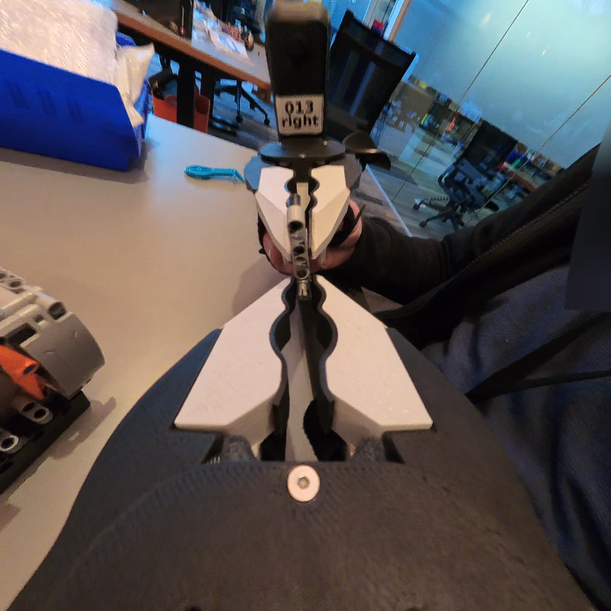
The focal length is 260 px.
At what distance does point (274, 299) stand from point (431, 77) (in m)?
3.709

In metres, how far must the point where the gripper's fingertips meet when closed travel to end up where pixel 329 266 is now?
0.147

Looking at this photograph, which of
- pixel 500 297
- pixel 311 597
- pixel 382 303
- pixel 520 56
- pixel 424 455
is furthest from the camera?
pixel 520 56

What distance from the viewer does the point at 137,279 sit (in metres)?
0.256

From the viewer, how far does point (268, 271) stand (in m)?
0.335

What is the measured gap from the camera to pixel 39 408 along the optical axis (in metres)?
0.145

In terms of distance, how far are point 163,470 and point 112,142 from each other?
0.407 m

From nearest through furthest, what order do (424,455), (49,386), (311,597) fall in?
(311,597)
(424,455)
(49,386)

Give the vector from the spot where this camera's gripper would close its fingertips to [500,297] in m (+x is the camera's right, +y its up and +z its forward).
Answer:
(0.207, -0.007, 0.121)

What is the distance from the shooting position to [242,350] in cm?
8.5

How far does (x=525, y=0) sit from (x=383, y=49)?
1348mm

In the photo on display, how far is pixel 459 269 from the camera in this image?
1.216ft

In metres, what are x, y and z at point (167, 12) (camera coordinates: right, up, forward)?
(-0.593, 1.260, 1.103)

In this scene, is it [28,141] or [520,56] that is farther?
[520,56]

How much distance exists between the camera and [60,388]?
14.3 centimetres

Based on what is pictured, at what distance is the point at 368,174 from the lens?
3105 mm

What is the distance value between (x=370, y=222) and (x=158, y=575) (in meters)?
0.347

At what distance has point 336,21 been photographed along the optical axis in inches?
155.91

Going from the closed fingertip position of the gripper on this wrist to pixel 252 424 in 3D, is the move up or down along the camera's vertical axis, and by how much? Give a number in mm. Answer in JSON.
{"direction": "down", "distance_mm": 46}

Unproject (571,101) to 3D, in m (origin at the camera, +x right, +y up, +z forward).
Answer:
(1.628, 1.252, 1.570)

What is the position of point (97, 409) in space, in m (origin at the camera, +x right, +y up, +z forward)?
(-0.146, -0.073, 0.181)

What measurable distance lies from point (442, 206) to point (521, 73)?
133.0 cm

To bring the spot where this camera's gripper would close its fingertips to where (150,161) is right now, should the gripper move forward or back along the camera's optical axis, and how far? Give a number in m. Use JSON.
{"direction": "forward", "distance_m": 0.237}

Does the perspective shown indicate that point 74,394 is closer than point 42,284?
Yes

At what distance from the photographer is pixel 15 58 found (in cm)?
24.0

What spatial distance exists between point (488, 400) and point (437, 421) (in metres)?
0.227
